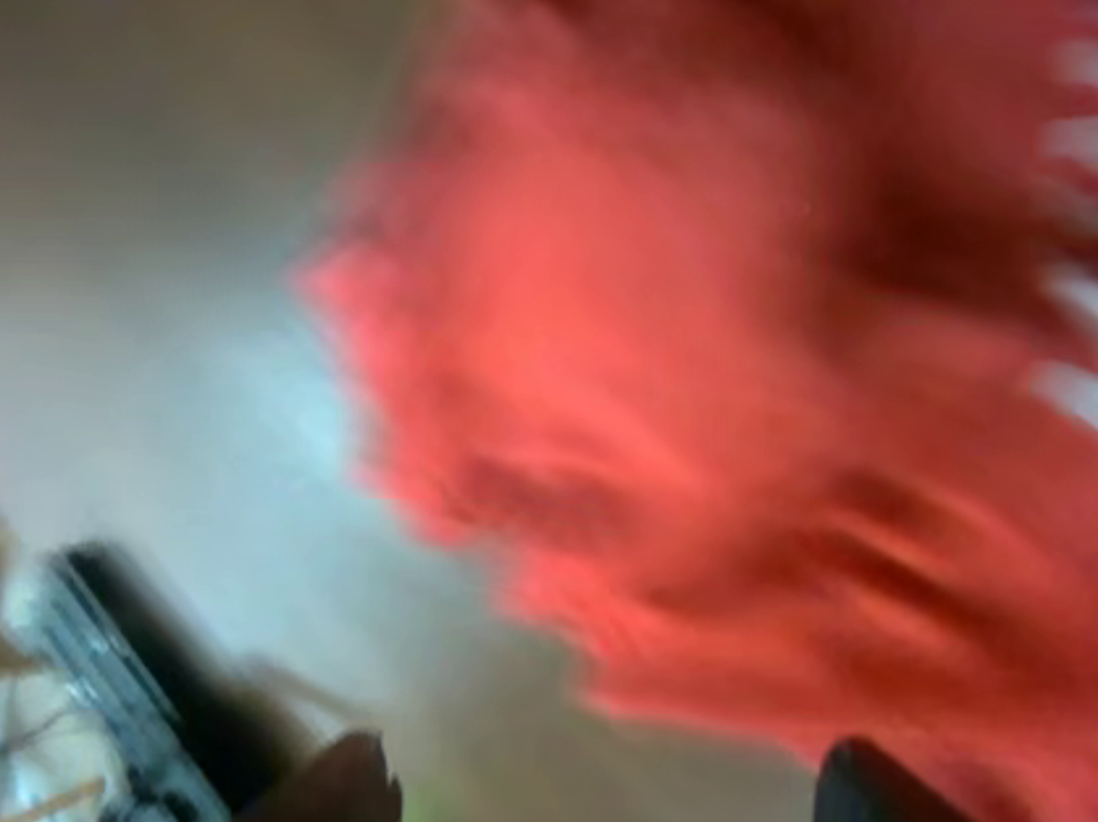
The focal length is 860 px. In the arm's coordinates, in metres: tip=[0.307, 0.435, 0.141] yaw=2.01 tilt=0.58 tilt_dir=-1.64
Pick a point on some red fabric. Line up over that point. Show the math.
Red fabric: at (881, 442)
Spot straight below the gripper: (874, 537)
Gap right in the picture ~ 0.001 m
Gap up in the picture ~ 0.024 m
Picture right, in the arm's axes = (cos(yaw), sin(yaw)) = (cos(2.01), sin(2.01)) = (-0.425, 0.905)
Picture up, in the arm's axes = (-sin(yaw), cos(yaw)) = (-0.905, -0.425)
Move = gap right * picture right + gap up * picture up = 0.001 * (-0.425, 0.905) + 0.024 * (-0.905, -0.425) = (-0.022, -0.009) m
Goal = tip + move = (0.307, 0.435) + (-0.022, -0.009) = (0.285, 0.426) m
Distance to move = sqrt((-0.022)**2 + (-0.009)**2) = 0.024 m
Already lined up (within 0.02 m)? 0.024 >= 0.02, so no
